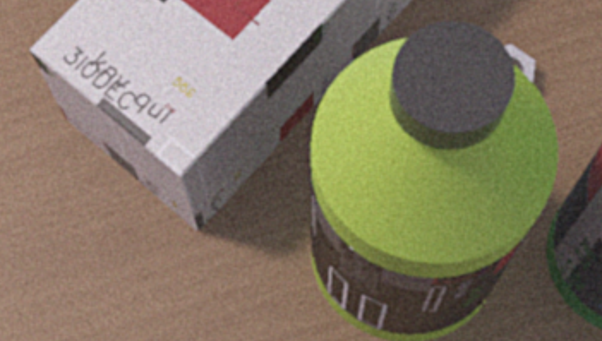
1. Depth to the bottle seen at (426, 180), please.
Approximately 327 mm
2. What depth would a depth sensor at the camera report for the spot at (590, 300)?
Approximately 438 mm
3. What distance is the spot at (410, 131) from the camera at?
Approximately 312 mm
